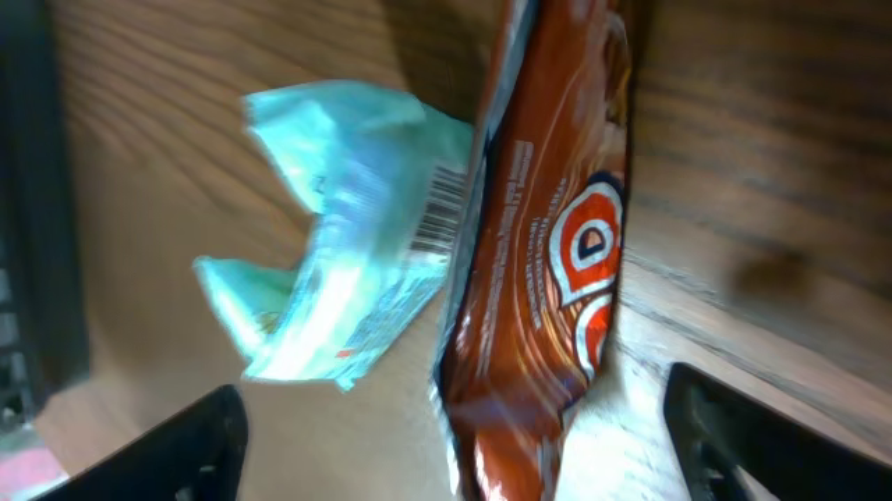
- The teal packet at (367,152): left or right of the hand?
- Left
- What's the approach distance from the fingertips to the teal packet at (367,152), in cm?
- 3.6cm
